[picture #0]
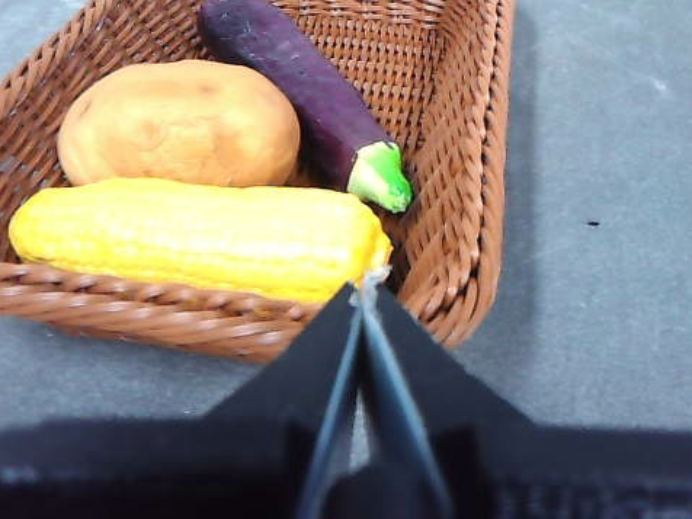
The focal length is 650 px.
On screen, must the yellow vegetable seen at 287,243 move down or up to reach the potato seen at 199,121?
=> up
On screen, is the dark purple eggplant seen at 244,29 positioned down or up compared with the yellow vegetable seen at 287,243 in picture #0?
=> up
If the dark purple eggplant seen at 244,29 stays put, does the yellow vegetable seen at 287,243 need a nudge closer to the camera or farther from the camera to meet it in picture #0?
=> farther
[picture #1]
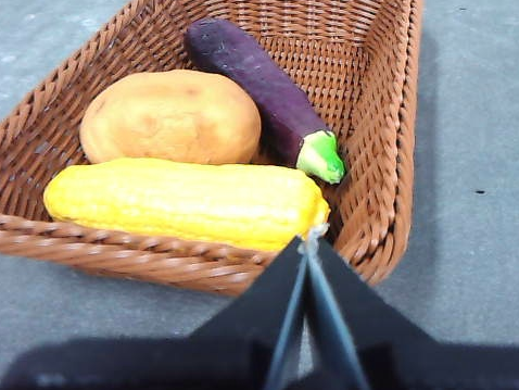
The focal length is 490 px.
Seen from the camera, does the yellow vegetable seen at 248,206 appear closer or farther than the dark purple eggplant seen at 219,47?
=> closer
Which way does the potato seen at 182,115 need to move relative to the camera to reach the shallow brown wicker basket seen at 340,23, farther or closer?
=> farther
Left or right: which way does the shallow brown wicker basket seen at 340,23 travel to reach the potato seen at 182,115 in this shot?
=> left
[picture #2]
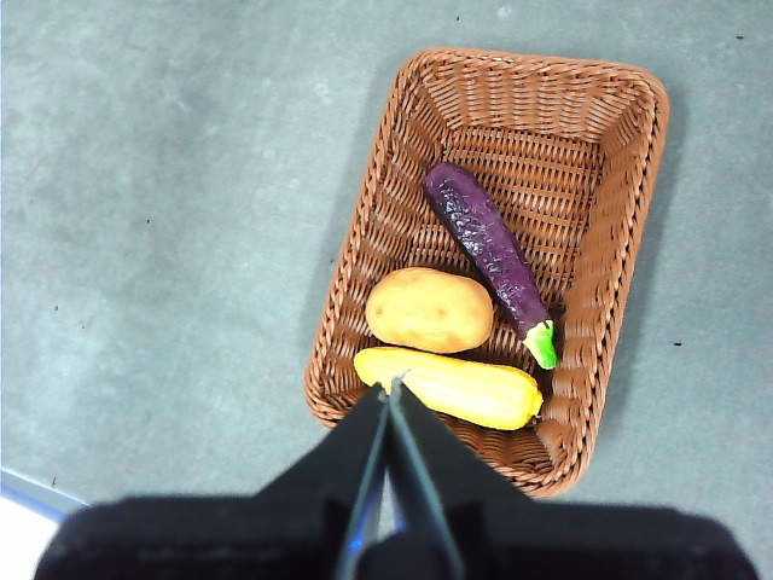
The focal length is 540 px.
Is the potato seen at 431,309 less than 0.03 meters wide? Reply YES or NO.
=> NO
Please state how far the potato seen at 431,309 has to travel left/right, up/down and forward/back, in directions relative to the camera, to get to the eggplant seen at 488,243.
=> right 0.042 meters; up 0.046 meters; forward 0.023 meters
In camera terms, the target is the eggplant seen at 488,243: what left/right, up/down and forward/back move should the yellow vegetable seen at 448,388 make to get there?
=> right 0.030 meters; up 0.100 meters; forward 0.018 meters
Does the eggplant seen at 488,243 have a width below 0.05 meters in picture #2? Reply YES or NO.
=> YES
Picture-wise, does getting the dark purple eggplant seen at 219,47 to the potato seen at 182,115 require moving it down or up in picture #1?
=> down
